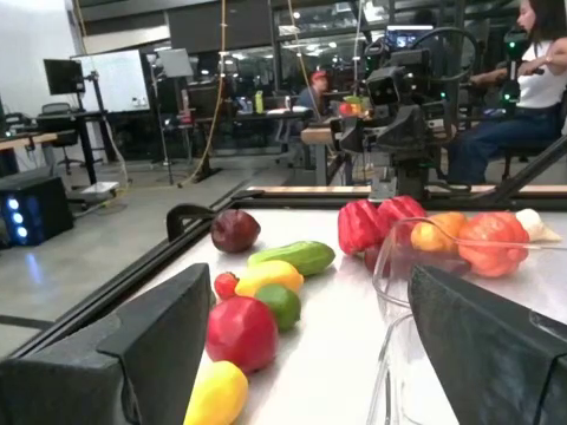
the point at (423, 294) z distance from camera: 97 mm.
the point at (540, 328) distance from the point at (372, 121): 550 mm.
the point at (372, 121) vs the point at (168, 221) nearer camera: The point at (372, 121).
the point at (274, 193) or the point at (540, 328) farther away: The point at (274, 193).
less depth (the point at (324, 48) vs the point at (402, 157)): The point at (402, 157).
